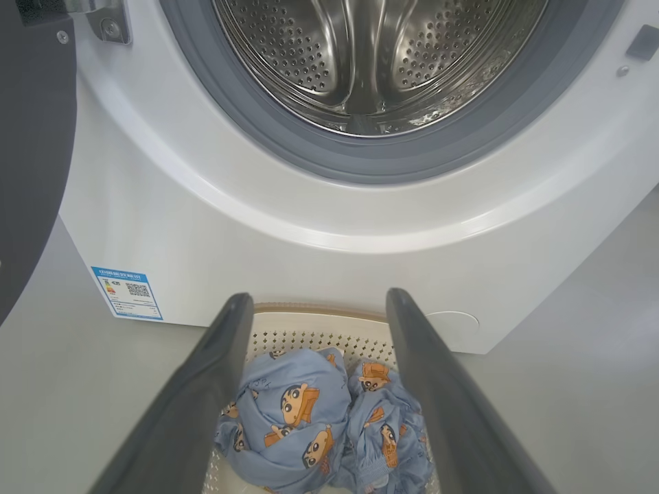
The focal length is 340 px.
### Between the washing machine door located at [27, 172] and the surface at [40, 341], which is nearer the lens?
washing machine door located at [27, 172]

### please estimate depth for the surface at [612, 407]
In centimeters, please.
53.6

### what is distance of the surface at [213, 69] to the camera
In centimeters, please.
25.6

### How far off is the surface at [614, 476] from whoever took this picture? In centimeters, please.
46.1

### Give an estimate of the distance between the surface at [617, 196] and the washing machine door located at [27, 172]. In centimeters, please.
47.1

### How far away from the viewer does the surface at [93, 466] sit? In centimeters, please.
37.1

